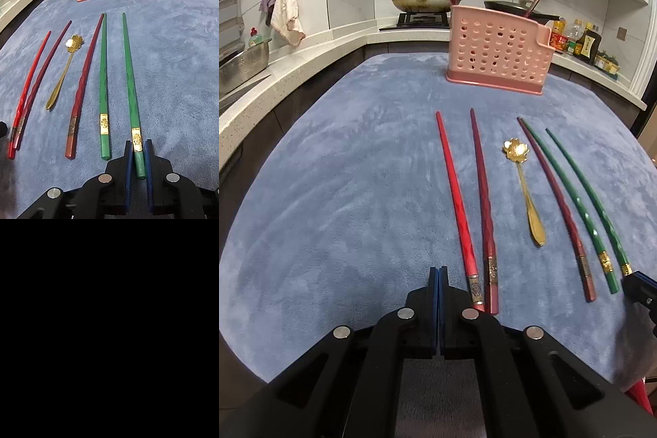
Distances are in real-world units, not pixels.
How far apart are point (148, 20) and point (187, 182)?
215 millimetres

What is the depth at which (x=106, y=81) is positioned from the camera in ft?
0.566

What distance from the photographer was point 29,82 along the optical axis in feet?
0.733

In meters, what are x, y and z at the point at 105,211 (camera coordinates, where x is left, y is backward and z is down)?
(0.004, -0.065, 0.046)

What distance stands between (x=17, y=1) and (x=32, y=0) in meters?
0.075

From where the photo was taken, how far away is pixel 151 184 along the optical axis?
7.4 cm

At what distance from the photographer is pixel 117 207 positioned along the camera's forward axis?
6.4 cm

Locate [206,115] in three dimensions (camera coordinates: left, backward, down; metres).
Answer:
(-0.078, -0.118, 0.005)

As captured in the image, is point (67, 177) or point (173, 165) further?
point (67, 177)

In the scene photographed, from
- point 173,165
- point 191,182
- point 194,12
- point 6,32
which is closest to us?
point 191,182

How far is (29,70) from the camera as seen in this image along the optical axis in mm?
243

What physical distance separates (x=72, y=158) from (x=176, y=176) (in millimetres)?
94

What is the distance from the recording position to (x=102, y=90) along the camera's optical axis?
0.540ft

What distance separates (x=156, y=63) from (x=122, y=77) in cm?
3.8

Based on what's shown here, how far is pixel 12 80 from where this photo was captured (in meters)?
0.253

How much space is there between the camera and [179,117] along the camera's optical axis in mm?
126

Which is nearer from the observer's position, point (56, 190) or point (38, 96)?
point (56, 190)

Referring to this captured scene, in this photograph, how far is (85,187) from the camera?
0.070 meters

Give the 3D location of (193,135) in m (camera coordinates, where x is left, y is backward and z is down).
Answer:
(-0.064, -0.115, 0.021)

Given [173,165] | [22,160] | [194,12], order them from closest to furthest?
1. [173,165]
2. [22,160]
3. [194,12]

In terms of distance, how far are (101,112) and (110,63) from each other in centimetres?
6.5

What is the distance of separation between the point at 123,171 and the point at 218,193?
0.162ft

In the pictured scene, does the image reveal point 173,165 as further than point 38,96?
No
